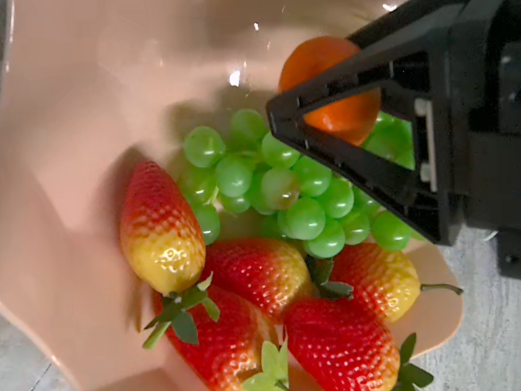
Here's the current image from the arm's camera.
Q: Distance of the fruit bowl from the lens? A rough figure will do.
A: 23 cm.
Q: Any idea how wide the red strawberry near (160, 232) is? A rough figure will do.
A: 3 cm.
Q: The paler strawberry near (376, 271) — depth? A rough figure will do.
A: 25 cm.
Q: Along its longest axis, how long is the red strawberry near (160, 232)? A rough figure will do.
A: 5 cm.
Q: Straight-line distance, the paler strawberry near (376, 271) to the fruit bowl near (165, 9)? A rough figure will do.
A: 16 cm.
